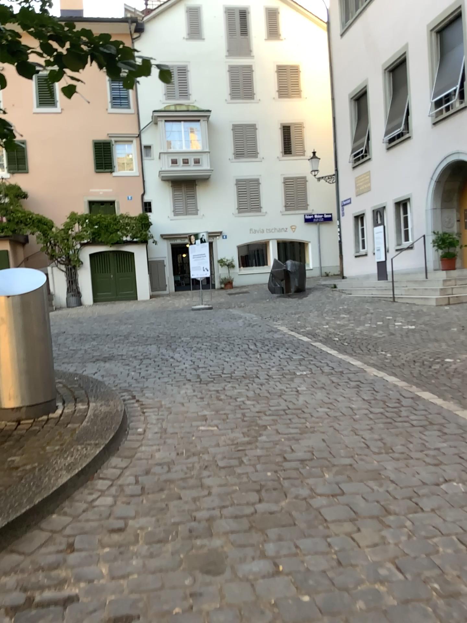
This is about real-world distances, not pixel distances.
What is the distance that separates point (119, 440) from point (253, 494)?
1.18m

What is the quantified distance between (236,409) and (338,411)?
859 mm

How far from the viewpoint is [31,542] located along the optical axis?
232 centimetres

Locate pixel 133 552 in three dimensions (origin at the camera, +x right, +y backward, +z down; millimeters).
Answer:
(-435, -2268, 1091)

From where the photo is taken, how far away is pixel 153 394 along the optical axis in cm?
480

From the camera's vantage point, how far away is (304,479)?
9.88 ft

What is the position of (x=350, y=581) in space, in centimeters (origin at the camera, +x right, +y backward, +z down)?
(47, -206, 111)

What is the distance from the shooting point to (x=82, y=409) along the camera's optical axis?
4.17 metres

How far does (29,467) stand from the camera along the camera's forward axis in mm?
3023

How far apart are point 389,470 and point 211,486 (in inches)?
43.4

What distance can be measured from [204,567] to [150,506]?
627 millimetres

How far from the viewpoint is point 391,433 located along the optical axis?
3.79 meters

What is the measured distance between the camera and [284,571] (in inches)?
83.3

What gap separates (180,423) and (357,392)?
1858 mm

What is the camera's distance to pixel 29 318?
13.2ft

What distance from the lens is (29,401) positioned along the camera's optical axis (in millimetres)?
4008

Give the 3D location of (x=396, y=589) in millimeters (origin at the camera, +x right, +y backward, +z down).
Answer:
(642, -2014, 1112)
